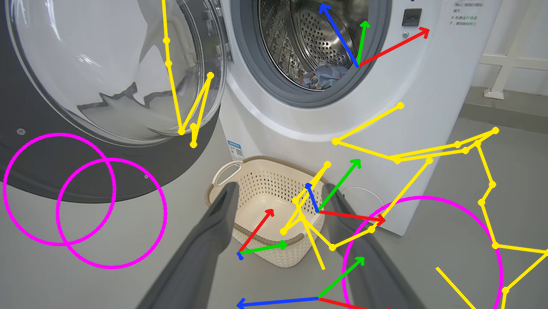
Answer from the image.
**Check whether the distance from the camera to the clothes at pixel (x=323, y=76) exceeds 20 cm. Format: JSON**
{"value": true}

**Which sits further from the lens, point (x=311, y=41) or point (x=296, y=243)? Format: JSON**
{"value": "point (x=311, y=41)"}

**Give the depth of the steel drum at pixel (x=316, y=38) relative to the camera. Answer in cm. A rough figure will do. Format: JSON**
{"value_cm": 65}

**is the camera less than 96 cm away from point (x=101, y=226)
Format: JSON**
{"value": true}

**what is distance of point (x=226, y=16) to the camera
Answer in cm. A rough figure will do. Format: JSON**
{"value_cm": 44}

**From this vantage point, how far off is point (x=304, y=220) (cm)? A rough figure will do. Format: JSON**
{"value_cm": 56}

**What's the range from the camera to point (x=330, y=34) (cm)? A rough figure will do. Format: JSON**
{"value_cm": 63}

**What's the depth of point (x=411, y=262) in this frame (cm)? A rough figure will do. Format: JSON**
{"value_cm": 43}

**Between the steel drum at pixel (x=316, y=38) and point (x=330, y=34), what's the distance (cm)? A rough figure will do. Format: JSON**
{"value_cm": 4}

